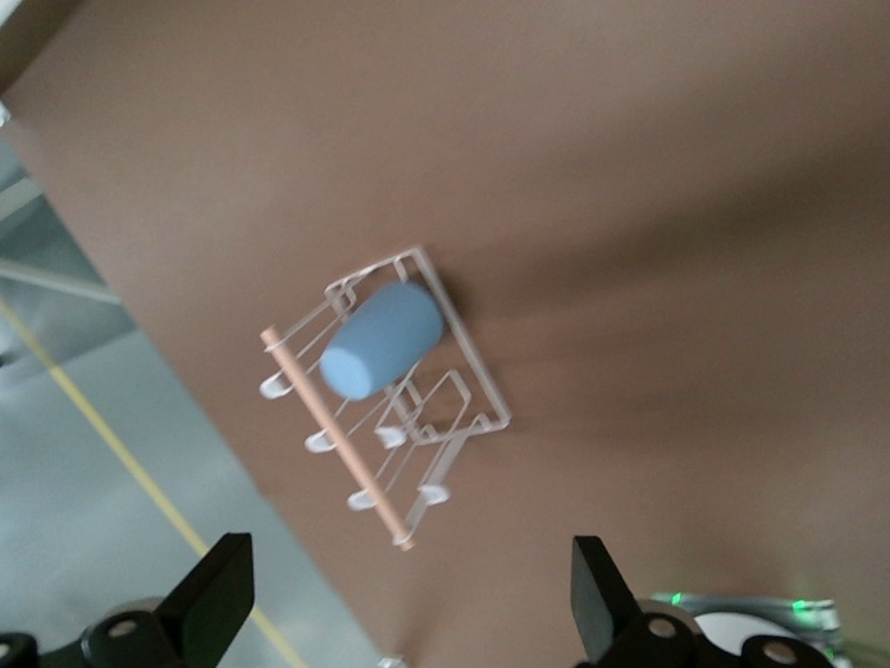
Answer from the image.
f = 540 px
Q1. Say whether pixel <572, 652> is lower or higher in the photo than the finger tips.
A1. Pixel <572, 652> is lower in the photo.

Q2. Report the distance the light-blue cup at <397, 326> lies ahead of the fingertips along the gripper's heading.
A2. Looking down the gripper's axis, the fingertips are behind the light-blue cup at <397, 326> by 34.1 centimeters.

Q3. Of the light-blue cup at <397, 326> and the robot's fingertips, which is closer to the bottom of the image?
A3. The robot's fingertips are closer to the bottom edge than the light-blue cup at <397, 326>.

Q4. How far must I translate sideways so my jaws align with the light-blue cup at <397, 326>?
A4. To line the gripper up with the light-blue cup at <397, 326>, it needs to move 3.9 centimeters to the left.

